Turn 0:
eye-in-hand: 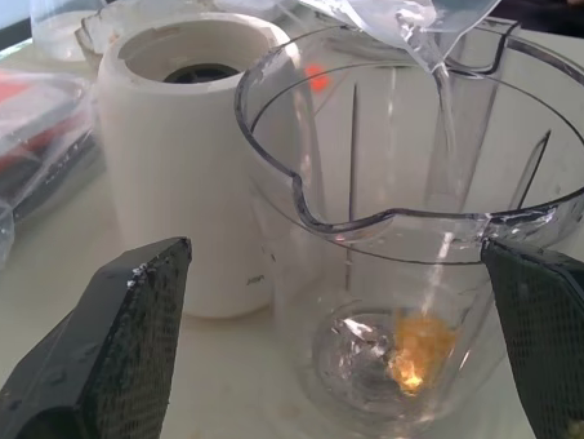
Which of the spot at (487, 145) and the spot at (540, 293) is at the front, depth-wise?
the spot at (540, 293)
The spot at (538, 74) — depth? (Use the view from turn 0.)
approximately 197mm
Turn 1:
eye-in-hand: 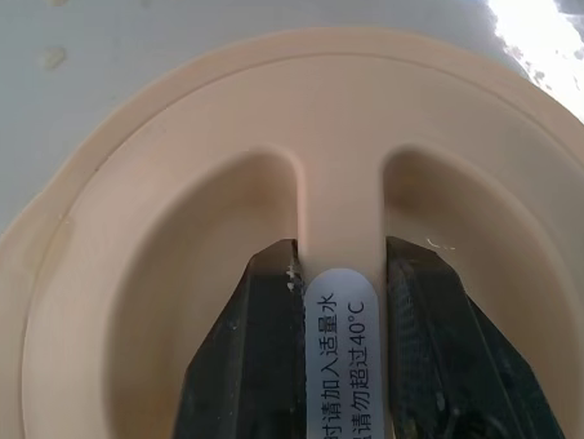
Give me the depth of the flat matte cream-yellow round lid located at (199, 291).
approximately 105mm
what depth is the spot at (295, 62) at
approximately 102mm
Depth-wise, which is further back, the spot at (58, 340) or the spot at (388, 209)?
the spot at (388, 209)
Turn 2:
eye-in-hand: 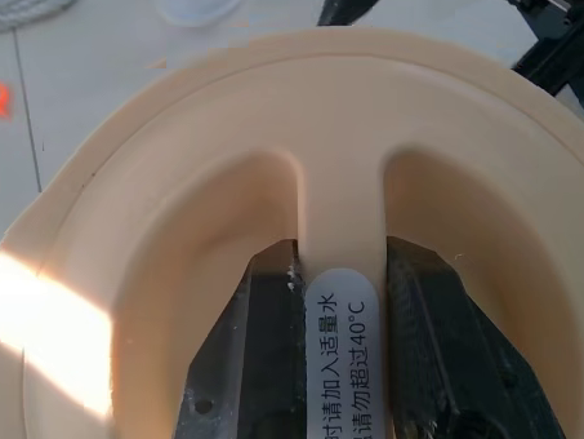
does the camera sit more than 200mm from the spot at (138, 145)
no
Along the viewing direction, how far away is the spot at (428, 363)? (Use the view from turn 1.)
approximately 66mm
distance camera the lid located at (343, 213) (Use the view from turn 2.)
approximately 92mm
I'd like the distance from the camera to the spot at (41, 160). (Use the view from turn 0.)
approximately 386mm
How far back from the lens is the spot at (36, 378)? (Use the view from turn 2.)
approximately 89mm
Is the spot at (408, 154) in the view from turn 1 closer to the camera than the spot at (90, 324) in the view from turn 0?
no
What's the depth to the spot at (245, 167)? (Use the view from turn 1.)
approximately 97mm
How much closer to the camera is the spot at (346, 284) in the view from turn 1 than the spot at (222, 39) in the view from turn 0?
215mm
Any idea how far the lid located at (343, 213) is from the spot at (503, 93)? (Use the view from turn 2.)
approximately 43mm
